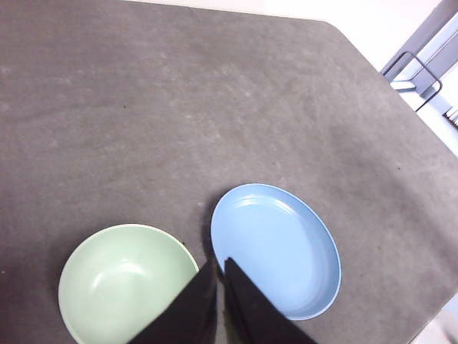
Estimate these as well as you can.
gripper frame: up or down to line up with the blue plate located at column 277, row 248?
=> down
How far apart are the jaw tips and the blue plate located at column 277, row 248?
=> 0.387 m
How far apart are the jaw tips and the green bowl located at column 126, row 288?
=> 0.298 m
